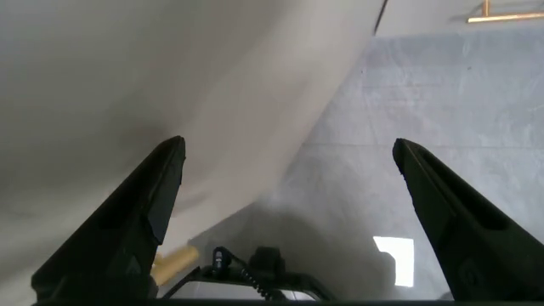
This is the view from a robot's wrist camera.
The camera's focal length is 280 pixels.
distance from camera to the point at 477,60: 67.4 cm
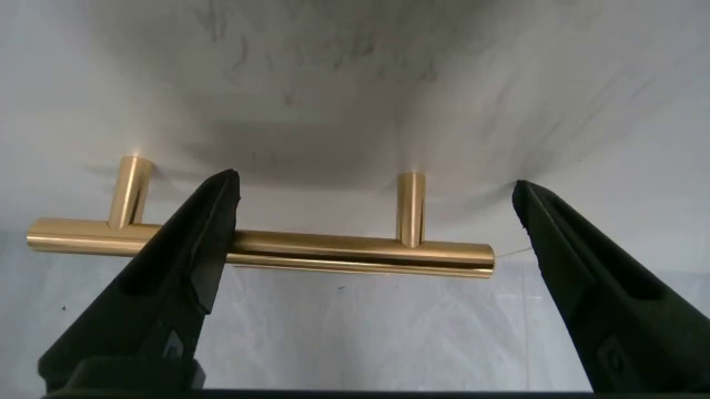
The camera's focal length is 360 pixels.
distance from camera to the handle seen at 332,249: 13.8 cm
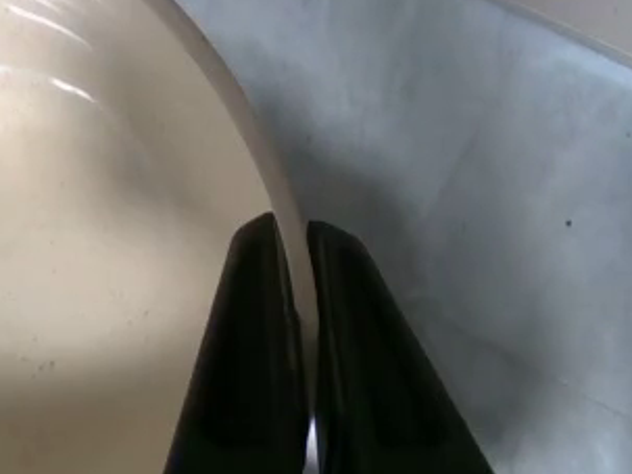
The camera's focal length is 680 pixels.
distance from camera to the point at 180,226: 16.8 cm
